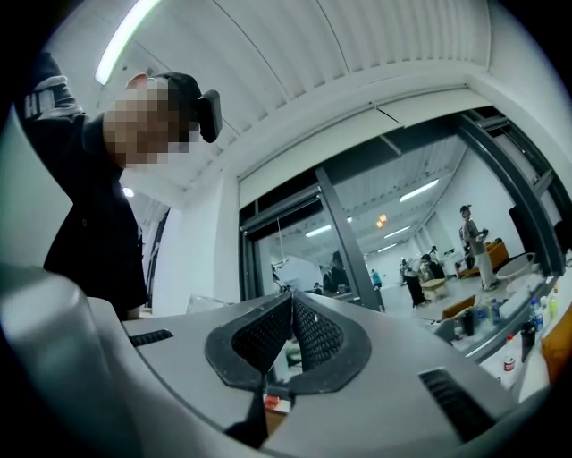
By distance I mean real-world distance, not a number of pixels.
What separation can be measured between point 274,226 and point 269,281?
549 millimetres

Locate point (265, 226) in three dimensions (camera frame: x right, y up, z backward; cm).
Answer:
(-22.6, 0.2, -119.0)

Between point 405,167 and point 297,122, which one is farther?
point 405,167

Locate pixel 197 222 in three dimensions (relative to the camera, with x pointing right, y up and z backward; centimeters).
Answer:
(-103.6, 5.3, -132.3)

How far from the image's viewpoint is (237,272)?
1.074 metres

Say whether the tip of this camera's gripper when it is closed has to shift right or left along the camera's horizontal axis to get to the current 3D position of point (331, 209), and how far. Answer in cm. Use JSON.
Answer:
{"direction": "right", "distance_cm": 27.6}

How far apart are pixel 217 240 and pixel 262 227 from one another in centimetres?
39.9

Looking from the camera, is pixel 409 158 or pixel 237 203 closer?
pixel 237 203

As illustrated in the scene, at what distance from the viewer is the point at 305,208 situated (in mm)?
1067

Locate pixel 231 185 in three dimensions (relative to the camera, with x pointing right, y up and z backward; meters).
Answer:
(-0.680, 0.475, -1.436)

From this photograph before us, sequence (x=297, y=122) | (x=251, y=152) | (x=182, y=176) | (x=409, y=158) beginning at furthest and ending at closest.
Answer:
(x=409, y=158) > (x=182, y=176) > (x=251, y=152) > (x=297, y=122)

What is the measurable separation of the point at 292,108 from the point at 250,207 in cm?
114.4

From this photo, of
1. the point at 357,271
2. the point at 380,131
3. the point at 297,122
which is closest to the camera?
the point at 357,271

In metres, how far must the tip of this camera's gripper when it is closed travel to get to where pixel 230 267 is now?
1.088

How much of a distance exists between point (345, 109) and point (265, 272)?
5.975 ft

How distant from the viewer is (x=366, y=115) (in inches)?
38.46

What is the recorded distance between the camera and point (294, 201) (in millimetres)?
1079

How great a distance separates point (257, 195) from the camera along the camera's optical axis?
1.283m

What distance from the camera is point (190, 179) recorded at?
1.733 metres

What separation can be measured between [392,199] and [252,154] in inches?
129.41

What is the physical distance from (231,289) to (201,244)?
510 mm

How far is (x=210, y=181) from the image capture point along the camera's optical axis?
159.1cm

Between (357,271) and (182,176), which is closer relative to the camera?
(357,271)

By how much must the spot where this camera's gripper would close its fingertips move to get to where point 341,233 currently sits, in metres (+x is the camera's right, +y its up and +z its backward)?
(0.317, 0.016, -0.688)

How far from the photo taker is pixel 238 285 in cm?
102.1

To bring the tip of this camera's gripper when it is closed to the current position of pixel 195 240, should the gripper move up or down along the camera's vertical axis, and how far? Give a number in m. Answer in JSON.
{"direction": "down", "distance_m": 0.082}

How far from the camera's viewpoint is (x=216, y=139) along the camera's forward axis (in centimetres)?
136.1
